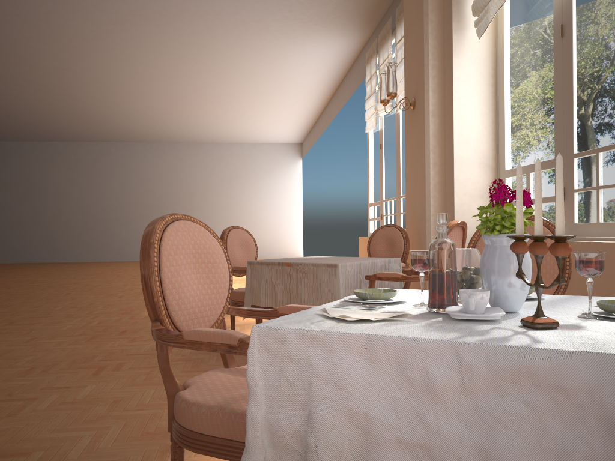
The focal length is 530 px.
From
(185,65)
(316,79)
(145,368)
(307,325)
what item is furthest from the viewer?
(316,79)

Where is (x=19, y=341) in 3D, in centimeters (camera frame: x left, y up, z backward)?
(238, -86, -440)

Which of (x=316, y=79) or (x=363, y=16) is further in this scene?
(x=316, y=79)

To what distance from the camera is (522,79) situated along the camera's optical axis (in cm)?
374

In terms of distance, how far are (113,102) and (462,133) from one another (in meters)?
10.5

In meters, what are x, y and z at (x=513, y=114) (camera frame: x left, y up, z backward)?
(-1.50, 0.89, -3.88)

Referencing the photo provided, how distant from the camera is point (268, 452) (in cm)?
107

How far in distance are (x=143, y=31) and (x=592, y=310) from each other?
8378mm

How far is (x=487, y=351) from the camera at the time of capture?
2.85ft

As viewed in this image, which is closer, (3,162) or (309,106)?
(309,106)

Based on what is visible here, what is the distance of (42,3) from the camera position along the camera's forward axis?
7.16m

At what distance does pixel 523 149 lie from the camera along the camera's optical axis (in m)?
3.74

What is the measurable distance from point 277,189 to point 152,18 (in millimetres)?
10964

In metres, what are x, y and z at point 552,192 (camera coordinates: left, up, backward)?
(-1.56, 0.28, -3.40)

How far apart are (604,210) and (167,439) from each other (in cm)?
252

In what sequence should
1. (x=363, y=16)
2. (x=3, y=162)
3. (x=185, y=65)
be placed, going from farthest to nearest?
(x=3, y=162), (x=185, y=65), (x=363, y=16)

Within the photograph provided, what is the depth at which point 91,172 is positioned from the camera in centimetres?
1777

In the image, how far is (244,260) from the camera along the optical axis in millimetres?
4306

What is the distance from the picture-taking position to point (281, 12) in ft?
24.7

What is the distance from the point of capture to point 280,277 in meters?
3.51

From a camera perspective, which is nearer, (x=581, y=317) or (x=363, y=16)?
(x=581, y=317)

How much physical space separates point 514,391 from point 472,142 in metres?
3.50

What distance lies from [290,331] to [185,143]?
17892 mm
